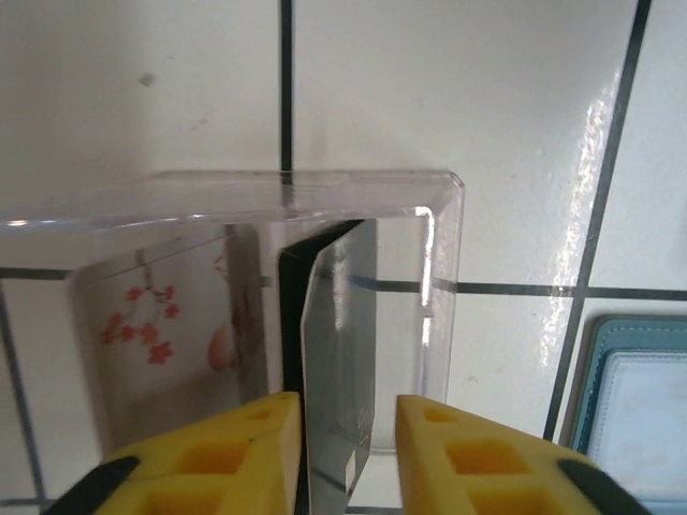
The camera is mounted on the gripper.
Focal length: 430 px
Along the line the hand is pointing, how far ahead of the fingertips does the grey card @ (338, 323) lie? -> Something like 2.2 centimeters.
